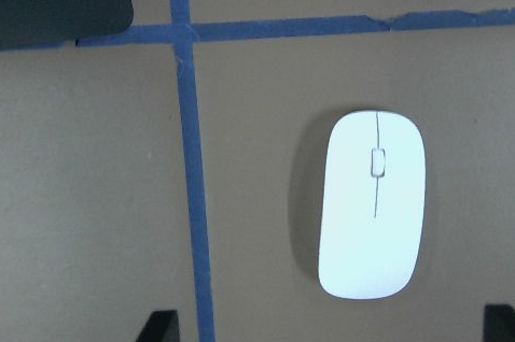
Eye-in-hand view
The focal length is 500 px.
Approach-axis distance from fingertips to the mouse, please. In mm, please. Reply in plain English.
The mouse lies ahead of the gripper tips, along the gripper axis, by 121 mm.

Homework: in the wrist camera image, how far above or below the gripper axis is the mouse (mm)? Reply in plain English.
In the eye-in-hand camera, the up/down gap between the gripper's aim and the mouse is 12 mm up.

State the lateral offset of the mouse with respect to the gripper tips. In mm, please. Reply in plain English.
Measured left/right from the fingertips, the mouse sits 34 mm right.

